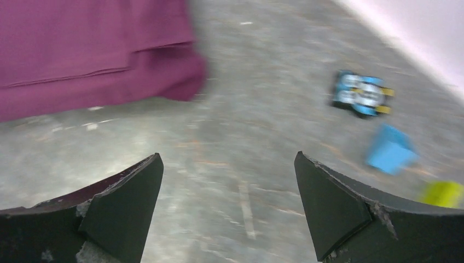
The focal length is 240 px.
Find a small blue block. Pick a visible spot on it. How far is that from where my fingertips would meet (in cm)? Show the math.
Where the fingertips would meet: at (228, 159), depth ~ 15.0 cm
Small blue block: at (391, 149), depth ~ 27.7 cm
Ahead = object depth - fingertip depth = 27.7 - 15.0 = 12.7 cm
Right of the fingertips ~ 19.1 cm
Down from the fingertips ~ 0.3 cm
Distance = sqrt(ahead**2 + right**2 + down**2) = sqrt(12.7**2 + 19.1**2 + 0.3**2) = 22.9 cm
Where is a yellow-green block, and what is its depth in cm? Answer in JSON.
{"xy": [443, 193], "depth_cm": 28.2}
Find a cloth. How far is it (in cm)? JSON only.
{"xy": [169, 74], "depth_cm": 24.8}
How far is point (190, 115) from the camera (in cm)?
30.3
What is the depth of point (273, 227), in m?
0.29
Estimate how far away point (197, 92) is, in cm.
29.1
